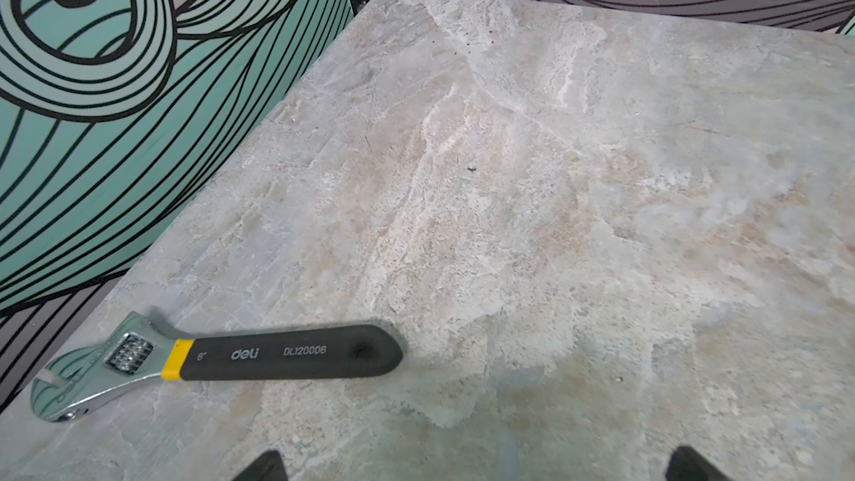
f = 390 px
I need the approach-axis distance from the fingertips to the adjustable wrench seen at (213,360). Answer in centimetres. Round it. 7 cm
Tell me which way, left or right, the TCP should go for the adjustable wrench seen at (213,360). Left
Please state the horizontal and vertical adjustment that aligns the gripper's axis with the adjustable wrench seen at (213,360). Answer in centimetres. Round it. Left 11 cm, down 3 cm
